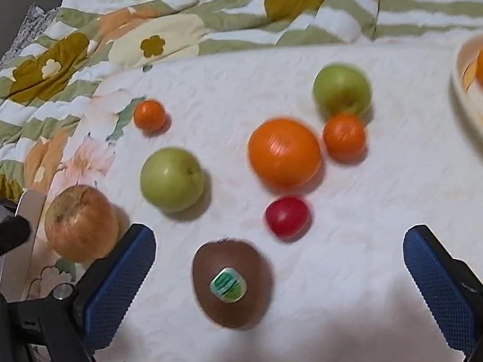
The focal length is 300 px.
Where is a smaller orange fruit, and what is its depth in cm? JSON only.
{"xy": [344, 137], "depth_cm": 22.6}
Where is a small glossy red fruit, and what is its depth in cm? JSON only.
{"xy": [287, 217], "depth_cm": 20.6}
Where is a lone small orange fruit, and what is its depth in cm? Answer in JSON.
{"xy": [150, 116], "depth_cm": 28.0}
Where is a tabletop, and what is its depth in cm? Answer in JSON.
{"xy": [373, 322], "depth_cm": 17.2}
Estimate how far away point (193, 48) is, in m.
0.680
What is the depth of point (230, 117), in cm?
29.4
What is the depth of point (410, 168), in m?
0.232
